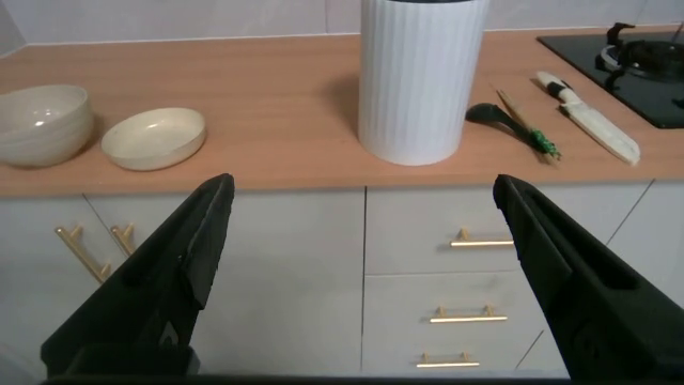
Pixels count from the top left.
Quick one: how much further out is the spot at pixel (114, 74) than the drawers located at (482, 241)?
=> 108 mm.
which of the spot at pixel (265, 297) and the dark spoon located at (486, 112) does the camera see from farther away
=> The spot at pixel (265, 297).
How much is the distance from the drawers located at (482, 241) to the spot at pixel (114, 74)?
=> 771 mm.
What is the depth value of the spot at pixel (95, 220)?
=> 523 mm.
